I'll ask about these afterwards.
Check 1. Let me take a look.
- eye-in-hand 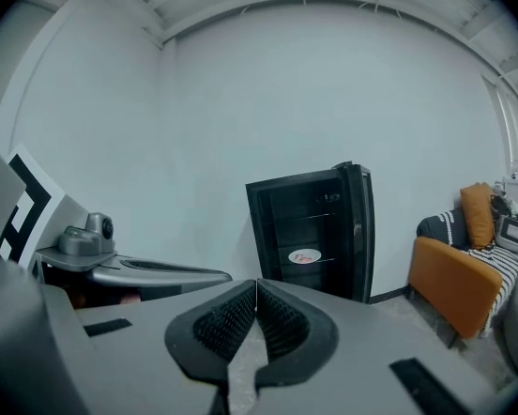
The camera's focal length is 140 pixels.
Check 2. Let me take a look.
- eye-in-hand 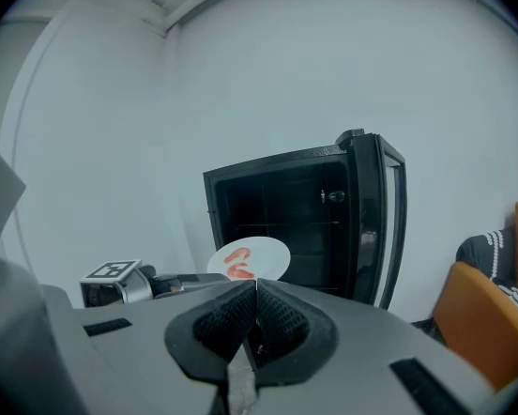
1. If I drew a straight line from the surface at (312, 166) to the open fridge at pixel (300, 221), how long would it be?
About 0.37 m.
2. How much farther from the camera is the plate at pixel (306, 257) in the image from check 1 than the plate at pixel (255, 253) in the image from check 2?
0.38 m.
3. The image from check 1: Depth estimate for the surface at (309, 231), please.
About 0.84 m.
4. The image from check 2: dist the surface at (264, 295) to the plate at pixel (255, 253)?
About 0.20 m.
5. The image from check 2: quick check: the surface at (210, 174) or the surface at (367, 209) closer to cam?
The surface at (367, 209).
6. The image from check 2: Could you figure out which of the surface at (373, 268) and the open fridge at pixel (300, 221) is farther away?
The open fridge at pixel (300, 221).
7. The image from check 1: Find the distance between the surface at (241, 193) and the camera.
About 0.91 m.
